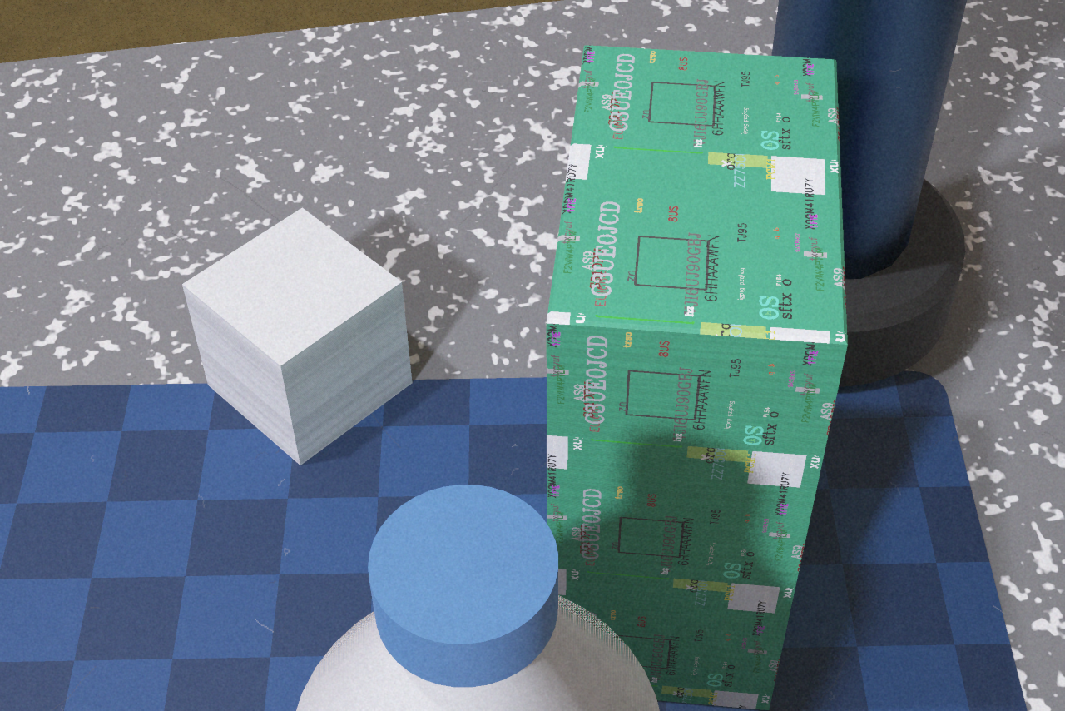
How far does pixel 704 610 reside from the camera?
402 millimetres

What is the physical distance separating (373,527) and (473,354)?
0.08m

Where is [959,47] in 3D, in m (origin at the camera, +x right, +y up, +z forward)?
(0.177, 0.128, 0.639)

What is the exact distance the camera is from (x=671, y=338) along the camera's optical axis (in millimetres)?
325

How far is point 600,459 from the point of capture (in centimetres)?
35.9

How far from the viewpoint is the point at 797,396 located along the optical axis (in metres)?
0.34

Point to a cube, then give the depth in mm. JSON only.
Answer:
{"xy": [300, 333], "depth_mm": 470}

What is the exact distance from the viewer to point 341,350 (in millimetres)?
480

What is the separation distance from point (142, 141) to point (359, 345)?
6.88 inches

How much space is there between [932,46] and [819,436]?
14.9 centimetres

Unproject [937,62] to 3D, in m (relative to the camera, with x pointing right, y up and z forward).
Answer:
(0.116, 0.084, 0.443)

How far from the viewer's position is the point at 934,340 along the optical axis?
52.1 cm

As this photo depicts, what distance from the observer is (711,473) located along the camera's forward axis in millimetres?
358

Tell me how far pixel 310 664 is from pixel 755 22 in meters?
0.35

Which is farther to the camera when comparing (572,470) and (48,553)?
(48,553)

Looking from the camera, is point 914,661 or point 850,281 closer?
point 914,661

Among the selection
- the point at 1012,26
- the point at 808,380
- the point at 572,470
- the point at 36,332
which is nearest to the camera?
the point at 808,380

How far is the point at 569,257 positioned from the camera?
0.34m
